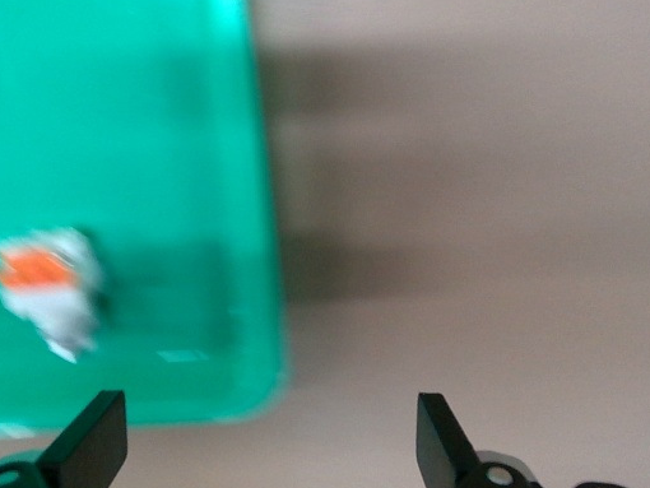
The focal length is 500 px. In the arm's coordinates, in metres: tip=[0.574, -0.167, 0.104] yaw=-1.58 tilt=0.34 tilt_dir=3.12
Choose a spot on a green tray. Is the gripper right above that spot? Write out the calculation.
Green tray: pixel (84, 59)
Going straight down, the gripper lands at: (285, 249)
Offset right in the picture ≈ -0.089 m
Offset up in the picture ≈ 0.099 m
Picture right, in the arm's axes = (cos(yaw), sin(yaw)) = (cos(-1.58), sin(-1.58)) = (-0.009, -1.000)
Picture up, in the arm's axes = (-sin(yaw), cos(yaw)) = (1.000, -0.009)
Move = offset right × picture right + offset up × picture up = -0.089 × (-0.009, -1.000) + 0.099 × (1.000, -0.009) = (0.100, 0.088) m
Goal = tip + move = (0.574, -0.167) + (0.100, 0.088) = (0.674, -0.079) m
Length of the move = √(0.100² + 0.088²) = 0.133 m
Lined up (within 0.02 m)? 0.133 ≥ 0.02, so no
